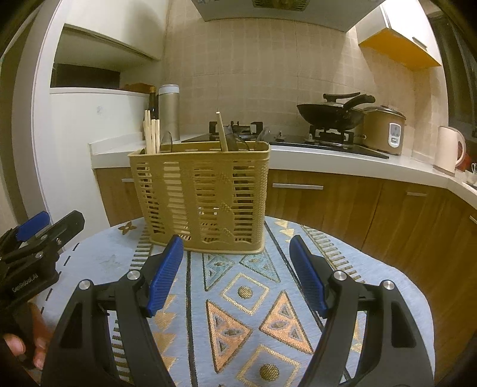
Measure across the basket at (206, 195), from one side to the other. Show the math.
Physical size ≈ 16.4 cm
Edge pixels: (199, 142), (199, 251)
Apparent size = 251 − 142 = 109 px
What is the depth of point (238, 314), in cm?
16.5
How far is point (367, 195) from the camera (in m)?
0.469
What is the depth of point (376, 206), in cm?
48.0
